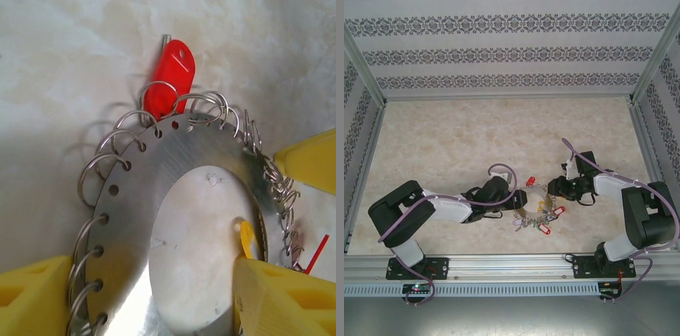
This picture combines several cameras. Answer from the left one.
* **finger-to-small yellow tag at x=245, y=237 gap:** 83 mm.
